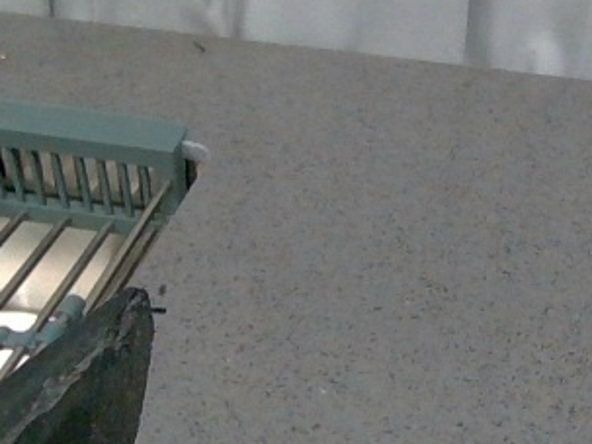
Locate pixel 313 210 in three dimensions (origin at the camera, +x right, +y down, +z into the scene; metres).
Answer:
(0.013, -0.008, 0.522)

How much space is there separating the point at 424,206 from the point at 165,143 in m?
0.177

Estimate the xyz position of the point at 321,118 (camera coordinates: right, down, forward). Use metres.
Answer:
(0.021, -0.082, 0.617)

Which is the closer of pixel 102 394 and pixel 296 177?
pixel 102 394

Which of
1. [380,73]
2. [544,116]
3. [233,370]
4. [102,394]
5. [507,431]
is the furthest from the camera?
[380,73]

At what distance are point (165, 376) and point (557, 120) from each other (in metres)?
0.381

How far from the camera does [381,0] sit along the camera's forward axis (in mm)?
668

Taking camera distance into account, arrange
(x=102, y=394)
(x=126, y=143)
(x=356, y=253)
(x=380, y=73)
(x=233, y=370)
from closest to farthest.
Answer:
(x=102, y=394) < (x=233, y=370) < (x=356, y=253) < (x=126, y=143) < (x=380, y=73)

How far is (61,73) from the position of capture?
2.235 feet

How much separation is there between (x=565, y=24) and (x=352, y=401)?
41.7 cm

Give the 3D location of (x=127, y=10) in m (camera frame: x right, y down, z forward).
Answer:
(-0.155, -0.197, 0.738)

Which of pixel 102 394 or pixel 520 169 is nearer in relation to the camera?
pixel 102 394

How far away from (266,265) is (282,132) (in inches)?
6.17

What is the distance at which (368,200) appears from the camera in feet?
1.734

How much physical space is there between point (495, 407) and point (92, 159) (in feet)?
1.082

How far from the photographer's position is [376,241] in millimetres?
493

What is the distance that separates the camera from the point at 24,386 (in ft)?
0.270

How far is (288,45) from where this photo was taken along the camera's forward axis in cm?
72.1

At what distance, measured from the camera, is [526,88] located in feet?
2.154

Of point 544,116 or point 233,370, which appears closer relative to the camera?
point 233,370

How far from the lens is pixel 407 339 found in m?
0.425

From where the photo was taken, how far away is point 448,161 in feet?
1.856

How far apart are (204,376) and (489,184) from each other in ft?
0.816
